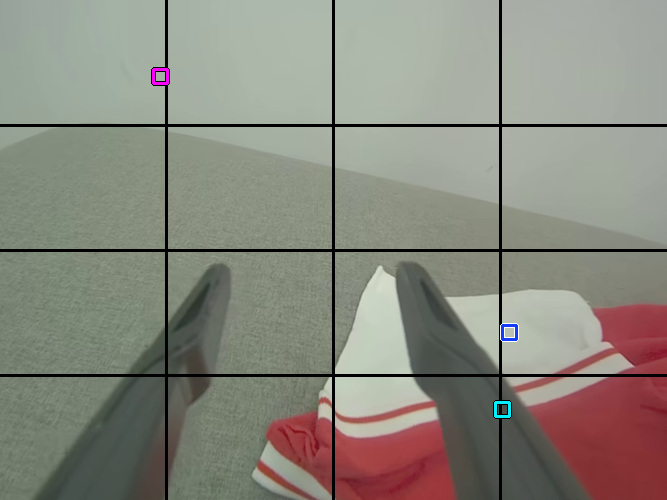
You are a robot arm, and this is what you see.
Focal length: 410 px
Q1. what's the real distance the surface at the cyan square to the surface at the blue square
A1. 7.4 inches

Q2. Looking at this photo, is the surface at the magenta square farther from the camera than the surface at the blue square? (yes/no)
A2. yes

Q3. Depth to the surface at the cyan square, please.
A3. 2.6 inches

